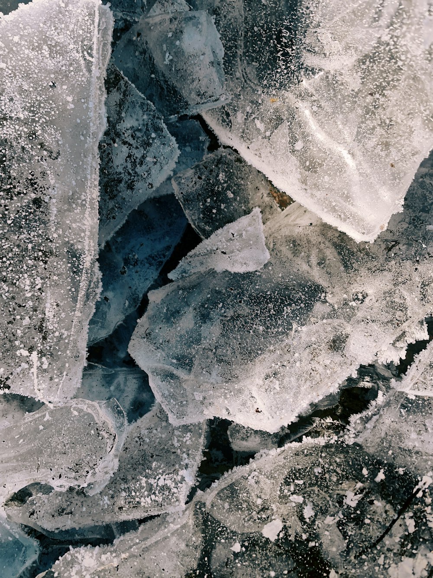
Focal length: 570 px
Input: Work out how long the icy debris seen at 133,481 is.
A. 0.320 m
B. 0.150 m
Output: A.
